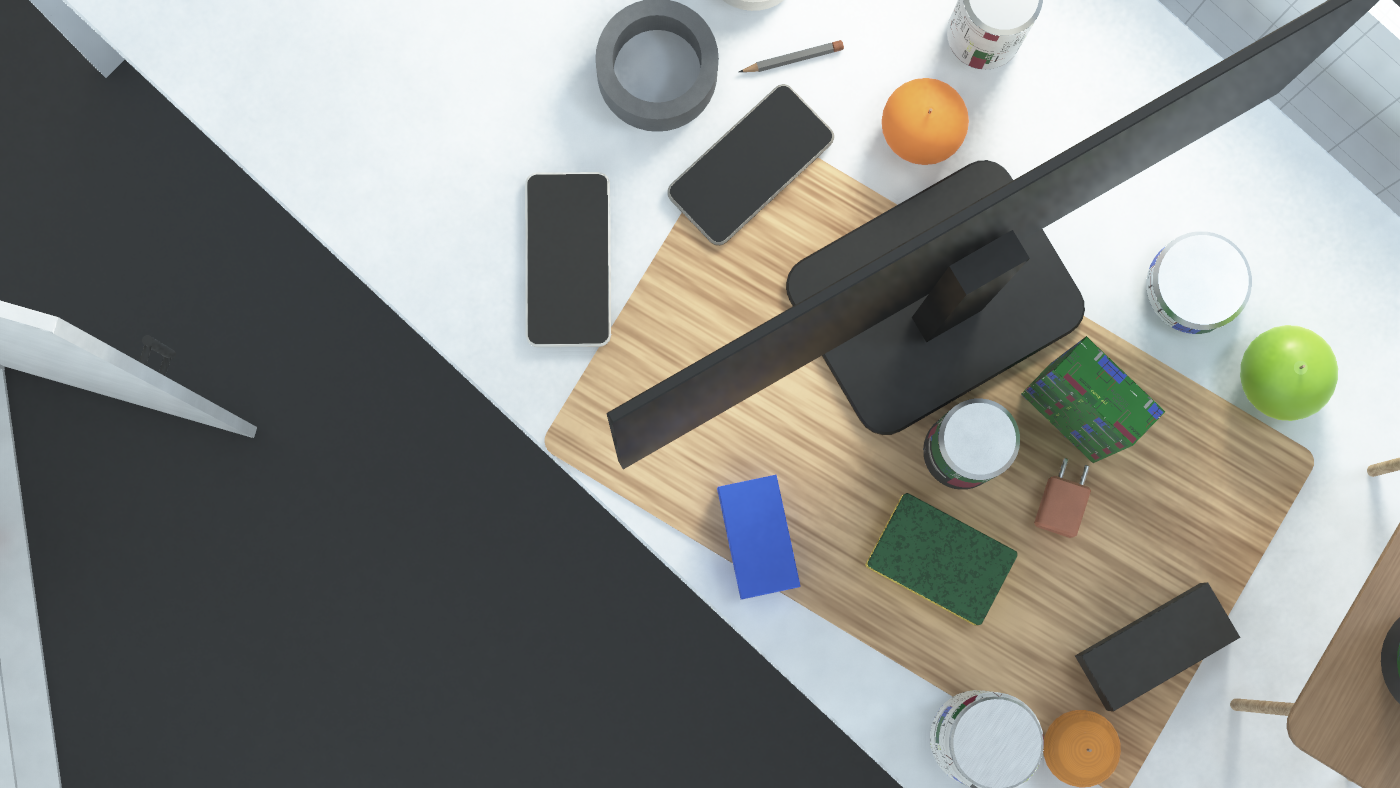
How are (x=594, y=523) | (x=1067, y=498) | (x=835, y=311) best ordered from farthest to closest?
(x=594, y=523), (x=1067, y=498), (x=835, y=311)

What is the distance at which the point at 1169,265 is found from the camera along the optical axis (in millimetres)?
2008

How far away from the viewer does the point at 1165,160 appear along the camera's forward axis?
2.05 meters

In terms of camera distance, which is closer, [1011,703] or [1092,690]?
[1011,703]

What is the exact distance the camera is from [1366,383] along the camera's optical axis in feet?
6.68

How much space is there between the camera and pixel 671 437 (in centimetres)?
185.6

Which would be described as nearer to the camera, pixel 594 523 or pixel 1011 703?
pixel 1011 703

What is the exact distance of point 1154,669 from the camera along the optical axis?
1.97m

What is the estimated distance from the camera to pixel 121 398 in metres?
2.85

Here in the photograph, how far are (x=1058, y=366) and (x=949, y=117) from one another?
26.1cm

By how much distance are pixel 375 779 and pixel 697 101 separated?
1180 mm

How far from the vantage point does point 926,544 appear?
6.514ft

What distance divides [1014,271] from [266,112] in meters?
0.68

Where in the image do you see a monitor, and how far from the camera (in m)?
(961, 265), 1.754 m

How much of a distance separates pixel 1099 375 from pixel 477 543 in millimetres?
1208

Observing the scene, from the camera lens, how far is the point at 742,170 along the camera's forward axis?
203.6cm

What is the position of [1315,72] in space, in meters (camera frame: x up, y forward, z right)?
(0.284, 2.084, 0.543)

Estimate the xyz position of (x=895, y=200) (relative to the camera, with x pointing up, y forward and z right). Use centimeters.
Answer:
(16.8, 204.6, 16.9)
